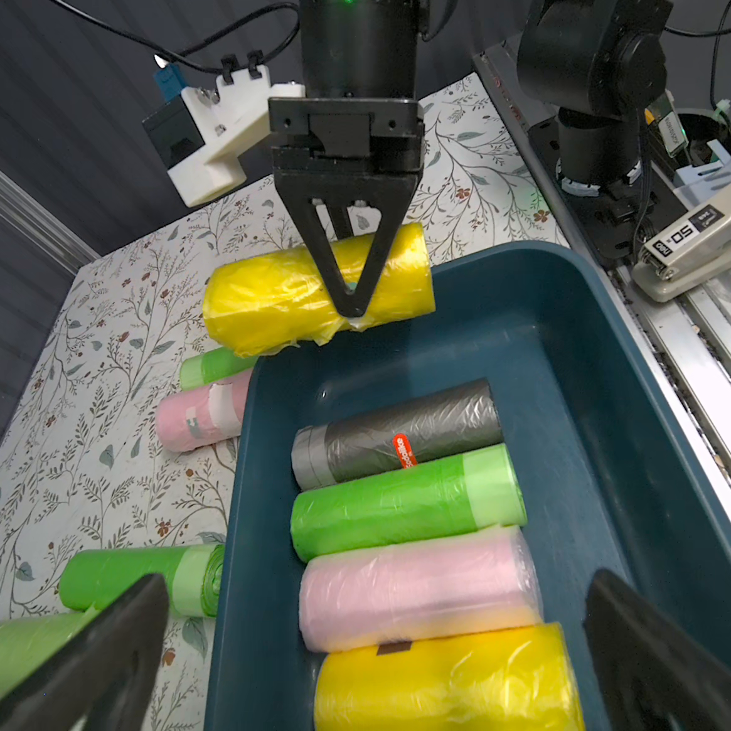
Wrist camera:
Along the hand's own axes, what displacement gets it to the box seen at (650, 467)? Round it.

14 cm to the right, 6 cm down, 11 cm forward

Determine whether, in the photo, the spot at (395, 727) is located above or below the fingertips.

below

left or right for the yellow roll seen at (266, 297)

left

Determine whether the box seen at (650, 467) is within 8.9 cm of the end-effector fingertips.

no

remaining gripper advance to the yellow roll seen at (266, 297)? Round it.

roughly 16 cm

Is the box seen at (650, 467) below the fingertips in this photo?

no

